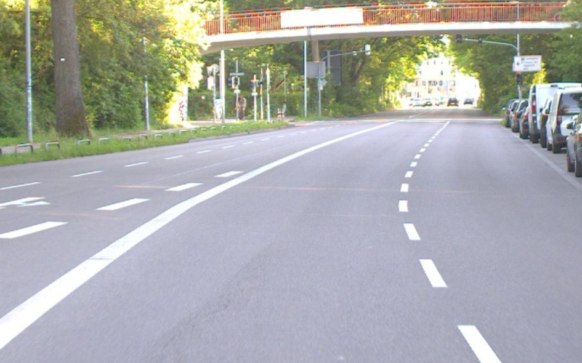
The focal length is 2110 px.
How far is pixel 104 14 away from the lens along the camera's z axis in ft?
260

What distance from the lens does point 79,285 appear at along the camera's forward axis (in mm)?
17156

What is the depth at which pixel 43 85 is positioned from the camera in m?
75.2

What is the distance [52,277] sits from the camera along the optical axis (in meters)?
17.8

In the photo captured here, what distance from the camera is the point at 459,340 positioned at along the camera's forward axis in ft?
44.5

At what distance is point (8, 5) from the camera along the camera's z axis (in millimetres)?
73274

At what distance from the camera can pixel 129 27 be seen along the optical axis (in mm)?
78746

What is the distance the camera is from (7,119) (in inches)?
2784
